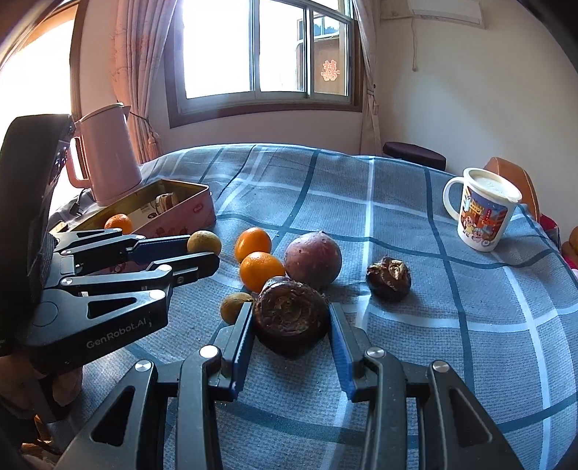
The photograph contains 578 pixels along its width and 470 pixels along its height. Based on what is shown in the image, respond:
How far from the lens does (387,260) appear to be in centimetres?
19.1

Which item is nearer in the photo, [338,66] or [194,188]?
[194,188]

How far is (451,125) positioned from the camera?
1605 mm

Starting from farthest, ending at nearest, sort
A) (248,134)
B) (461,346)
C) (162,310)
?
(248,134)
(461,346)
(162,310)

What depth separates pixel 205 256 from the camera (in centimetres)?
14.7

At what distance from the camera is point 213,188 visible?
0.377 m

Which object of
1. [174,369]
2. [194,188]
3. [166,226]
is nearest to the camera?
[174,369]

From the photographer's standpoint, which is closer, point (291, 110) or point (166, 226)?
point (166, 226)

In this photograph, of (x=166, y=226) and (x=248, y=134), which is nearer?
(x=166, y=226)

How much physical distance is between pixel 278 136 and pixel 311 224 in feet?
4.707

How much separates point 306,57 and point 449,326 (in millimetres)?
1995

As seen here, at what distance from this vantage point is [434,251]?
0.782 feet

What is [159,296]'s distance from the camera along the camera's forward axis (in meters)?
0.091

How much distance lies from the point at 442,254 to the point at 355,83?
2.274m

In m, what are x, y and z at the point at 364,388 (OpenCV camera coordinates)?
(0.025, 0.049, 0.058)

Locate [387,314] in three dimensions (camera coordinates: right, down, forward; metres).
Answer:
(0.083, 0.065, 0.168)

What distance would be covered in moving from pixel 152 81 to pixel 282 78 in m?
1.018

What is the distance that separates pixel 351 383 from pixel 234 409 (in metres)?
0.094

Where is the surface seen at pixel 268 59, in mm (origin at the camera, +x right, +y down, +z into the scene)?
(-147, -1292, 1280)

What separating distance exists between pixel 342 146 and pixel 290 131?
691 millimetres

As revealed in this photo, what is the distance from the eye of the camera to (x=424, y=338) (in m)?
0.145

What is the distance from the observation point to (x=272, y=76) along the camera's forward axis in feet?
4.515

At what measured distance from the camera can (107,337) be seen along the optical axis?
0.062 meters
